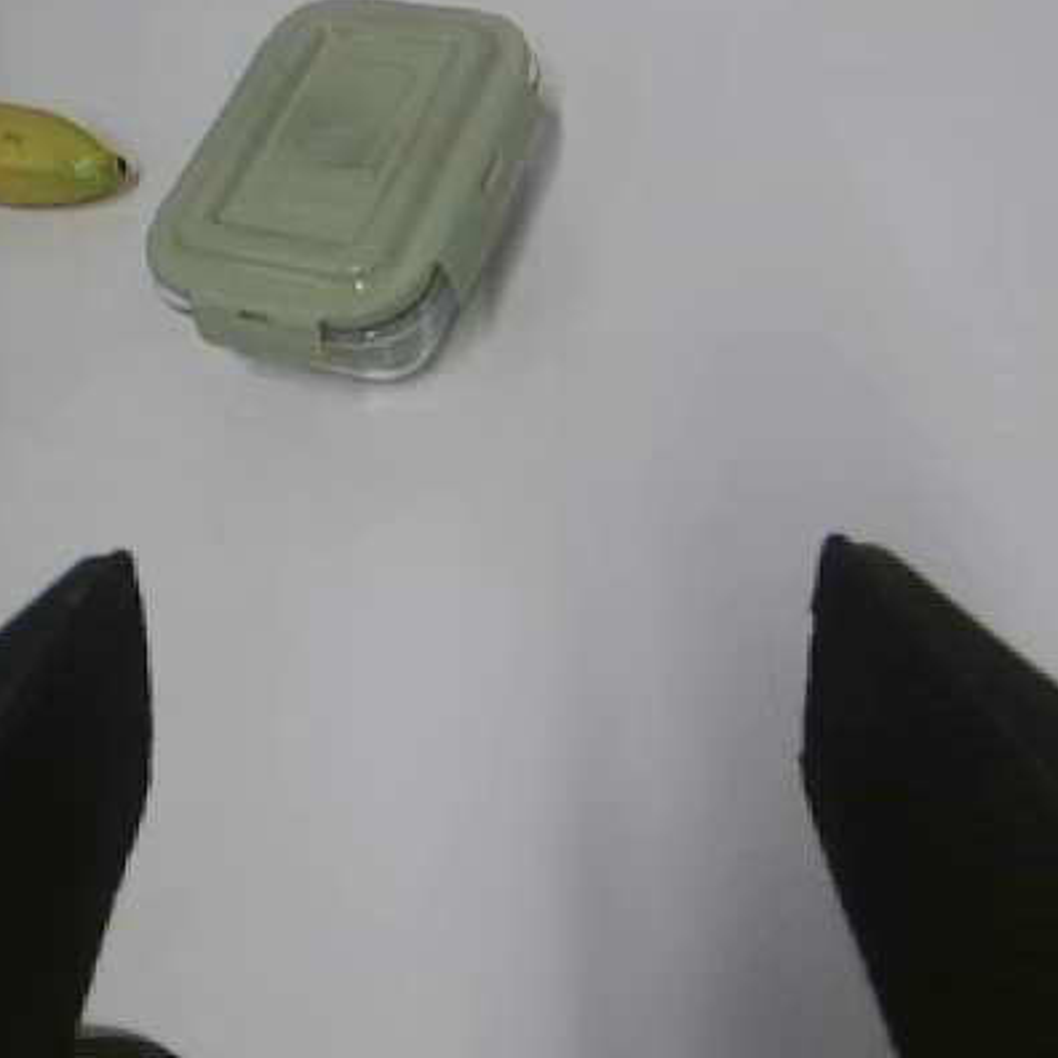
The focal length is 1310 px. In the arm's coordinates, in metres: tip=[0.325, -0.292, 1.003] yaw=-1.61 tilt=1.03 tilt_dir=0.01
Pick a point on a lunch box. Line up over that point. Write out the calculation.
Lunch box: at (343, 177)
Spot straight below the gripper: (535, 1036)
Offset right in the image ~ -0.051 m
Offset up in the image ~ 0.240 m
Image right, in the arm's axes = (cos(yaw), sin(yaw)) = (cos(-1.61), sin(-1.61)) = (-0.039, -0.999)
Image up, in the arm's axes = (-sin(yaw), cos(yaw)) = (0.999, -0.039)
Move = offset right * image right + offset up * image up = -0.051 * (-0.039, -0.999) + 0.240 * (0.999, -0.039) = (0.242, 0.042) m
Goal = tip + move = (0.325, -0.292) + (0.242, 0.042) = (0.567, -0.250) m
Length of the move = sqrt(0.242**2 + 0.042**2) = 0.246 m
Lined up before moving (within 0.02 m)? 0.246 >= 0.02, so no
